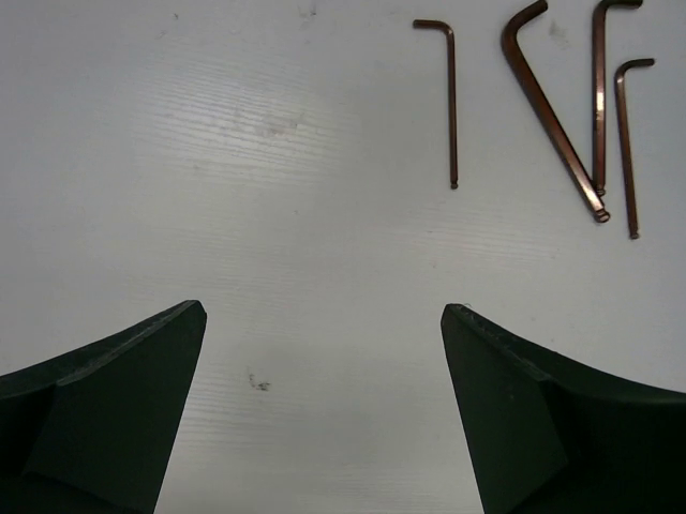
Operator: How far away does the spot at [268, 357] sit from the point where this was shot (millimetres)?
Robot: 306 millimetres.
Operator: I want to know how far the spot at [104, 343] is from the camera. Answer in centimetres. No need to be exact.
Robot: 10 centimetres.
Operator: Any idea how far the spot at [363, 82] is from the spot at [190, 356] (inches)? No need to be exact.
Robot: 10 inches.
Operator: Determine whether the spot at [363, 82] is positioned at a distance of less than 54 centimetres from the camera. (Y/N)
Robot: Y.
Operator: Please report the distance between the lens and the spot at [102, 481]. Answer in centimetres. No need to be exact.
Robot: 9 centimetres.
